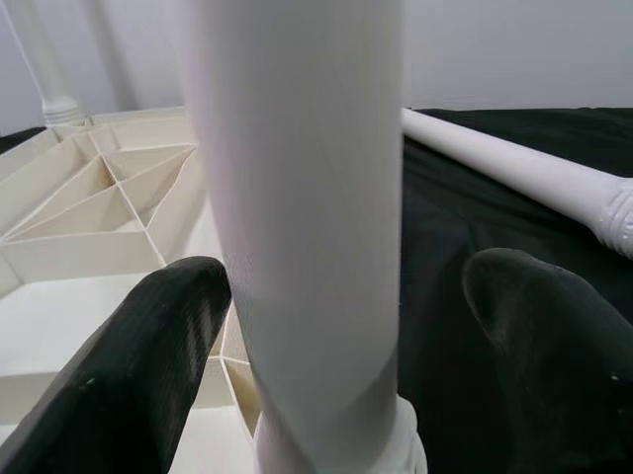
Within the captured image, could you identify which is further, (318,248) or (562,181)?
(562,181)

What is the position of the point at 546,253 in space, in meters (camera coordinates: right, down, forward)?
(0.153, 0.016, 0.263)

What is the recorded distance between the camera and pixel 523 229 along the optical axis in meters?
0.292

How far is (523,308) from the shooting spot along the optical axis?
0.077 metres

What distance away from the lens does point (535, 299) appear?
0.074 m

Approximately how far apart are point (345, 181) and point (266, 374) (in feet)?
0.159

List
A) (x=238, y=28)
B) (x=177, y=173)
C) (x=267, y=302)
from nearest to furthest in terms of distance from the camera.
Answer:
(x=238, y=28) < (x=267, y=302) < (x=177, y=173)

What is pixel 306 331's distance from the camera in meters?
0.074

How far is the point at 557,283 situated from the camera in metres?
0.073

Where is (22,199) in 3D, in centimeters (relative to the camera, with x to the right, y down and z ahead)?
(-27.7, -2.7, 37.3)

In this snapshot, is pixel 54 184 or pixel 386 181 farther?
pixel 54 184

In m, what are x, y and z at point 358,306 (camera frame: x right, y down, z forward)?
(0.008, 0.014, 0.072)

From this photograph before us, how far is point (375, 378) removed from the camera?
8.2cm

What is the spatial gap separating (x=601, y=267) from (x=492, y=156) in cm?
13.8

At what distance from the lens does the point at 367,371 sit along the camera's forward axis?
0.080m

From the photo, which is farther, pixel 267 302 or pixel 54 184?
pixel 54 184

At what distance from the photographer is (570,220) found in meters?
0.292

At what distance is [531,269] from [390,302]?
0.099 feet

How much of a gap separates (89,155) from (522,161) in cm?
47.0

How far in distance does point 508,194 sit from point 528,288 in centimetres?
29.0

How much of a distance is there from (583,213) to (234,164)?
0.269 meters

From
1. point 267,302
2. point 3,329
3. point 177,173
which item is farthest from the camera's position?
point 177,173

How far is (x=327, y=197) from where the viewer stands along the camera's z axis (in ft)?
0.201
